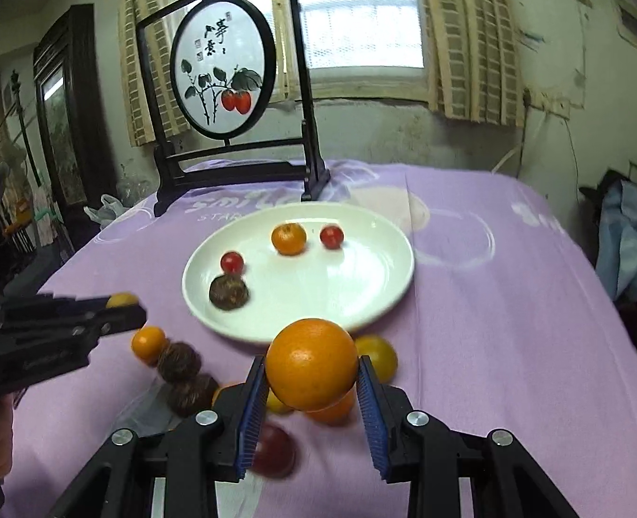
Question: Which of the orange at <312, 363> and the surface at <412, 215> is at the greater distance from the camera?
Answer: the surface at <412, 215>

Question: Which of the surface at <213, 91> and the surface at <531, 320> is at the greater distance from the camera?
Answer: the surface at <213, 91>

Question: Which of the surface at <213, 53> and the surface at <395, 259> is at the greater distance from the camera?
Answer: the surface at <213, 53>

